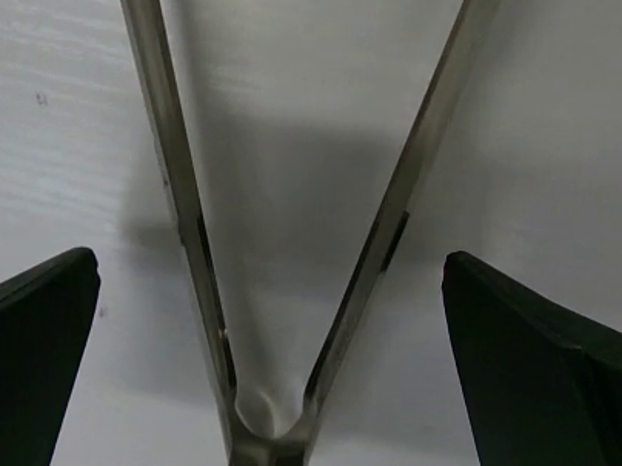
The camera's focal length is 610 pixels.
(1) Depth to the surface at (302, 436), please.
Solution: 18.4cm
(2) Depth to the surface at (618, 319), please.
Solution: 16.4cm
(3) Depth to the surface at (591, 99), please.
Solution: 14.0cm
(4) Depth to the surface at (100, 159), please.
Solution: 15.3cm
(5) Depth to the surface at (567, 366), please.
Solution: 8.5cm
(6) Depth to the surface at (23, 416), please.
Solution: 11.2cm
